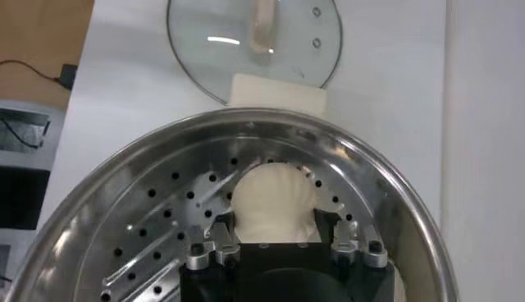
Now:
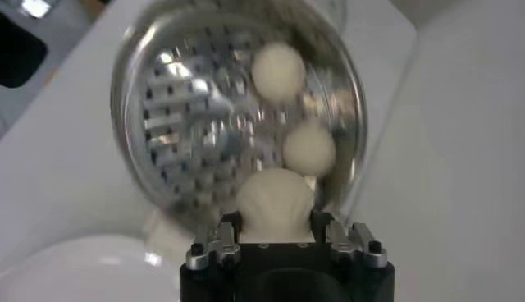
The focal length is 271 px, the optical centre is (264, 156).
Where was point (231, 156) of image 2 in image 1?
out of view
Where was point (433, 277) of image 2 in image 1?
out of view
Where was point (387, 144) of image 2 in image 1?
[461, 159]
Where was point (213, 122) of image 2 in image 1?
out of view
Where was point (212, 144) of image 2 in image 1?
out of view
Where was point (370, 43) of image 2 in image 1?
[386, 33]
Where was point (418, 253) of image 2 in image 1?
out of view
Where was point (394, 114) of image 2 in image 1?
[454, 111]
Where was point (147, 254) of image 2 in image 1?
out of view
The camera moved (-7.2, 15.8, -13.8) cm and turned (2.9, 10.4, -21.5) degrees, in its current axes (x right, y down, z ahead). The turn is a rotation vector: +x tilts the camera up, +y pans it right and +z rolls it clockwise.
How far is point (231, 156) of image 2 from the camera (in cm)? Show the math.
Match in image 1: out of view, so can't triangulate
Depth by eye ~ 35.2 cm
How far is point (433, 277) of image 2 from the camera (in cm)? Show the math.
Match in image 1: out of view, so can't triangulate
Depth by eye ~ 40.1 cm
